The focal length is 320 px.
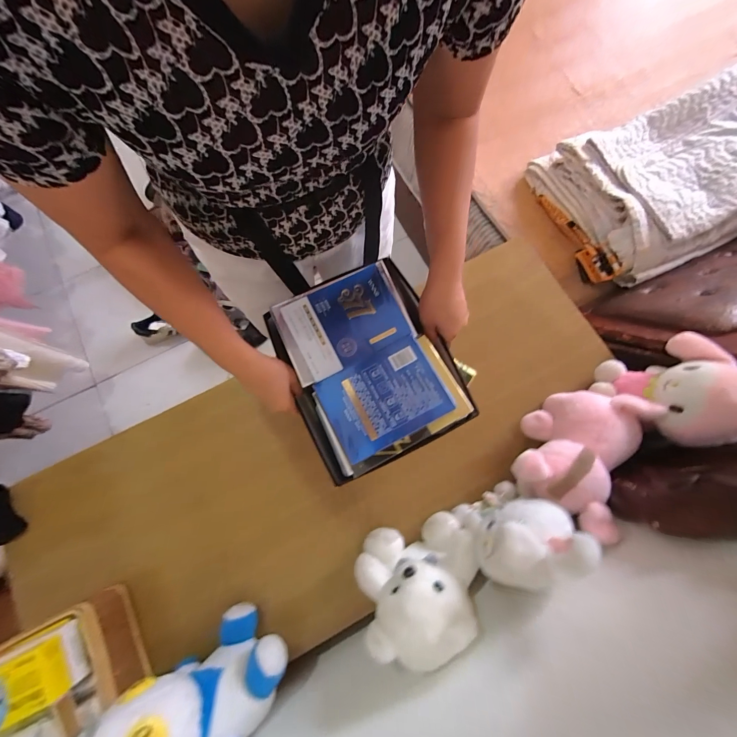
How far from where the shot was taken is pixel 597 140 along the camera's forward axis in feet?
2.625

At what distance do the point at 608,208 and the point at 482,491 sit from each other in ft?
2.472

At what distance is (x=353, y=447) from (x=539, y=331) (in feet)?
1.691

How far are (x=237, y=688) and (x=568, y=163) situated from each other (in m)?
1.274

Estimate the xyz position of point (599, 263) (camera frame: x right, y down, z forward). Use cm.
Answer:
(55.2, -25.0, 76.7)

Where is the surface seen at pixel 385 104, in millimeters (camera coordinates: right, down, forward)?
(13, -206, 249)

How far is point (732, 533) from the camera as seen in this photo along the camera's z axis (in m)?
0.313

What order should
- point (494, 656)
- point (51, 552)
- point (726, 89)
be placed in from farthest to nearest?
point (726, 89) > point (51, 552) > point (494, 656)

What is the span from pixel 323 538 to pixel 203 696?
0.799 feet

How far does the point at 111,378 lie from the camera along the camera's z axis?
128.0 centimetres

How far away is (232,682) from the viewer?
0.464 meters

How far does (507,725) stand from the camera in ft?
1.181

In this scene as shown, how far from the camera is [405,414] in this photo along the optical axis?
41.8cm

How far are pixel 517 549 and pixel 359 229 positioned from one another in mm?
482

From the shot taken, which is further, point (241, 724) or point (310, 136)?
point (241, 724)

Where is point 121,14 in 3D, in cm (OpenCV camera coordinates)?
(-11.9, -17.0, 15.4)

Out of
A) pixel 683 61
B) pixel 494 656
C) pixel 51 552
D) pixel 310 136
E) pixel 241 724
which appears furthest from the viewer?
pixel 683 61

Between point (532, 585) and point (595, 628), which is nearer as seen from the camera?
point (595, 628)

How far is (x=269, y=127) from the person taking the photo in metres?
0.232

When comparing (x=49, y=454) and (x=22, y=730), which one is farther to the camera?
(x=49, y=454)

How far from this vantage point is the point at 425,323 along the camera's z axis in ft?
1.562

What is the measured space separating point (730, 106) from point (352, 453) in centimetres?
120.3

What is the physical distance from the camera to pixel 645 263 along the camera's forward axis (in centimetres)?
74.8
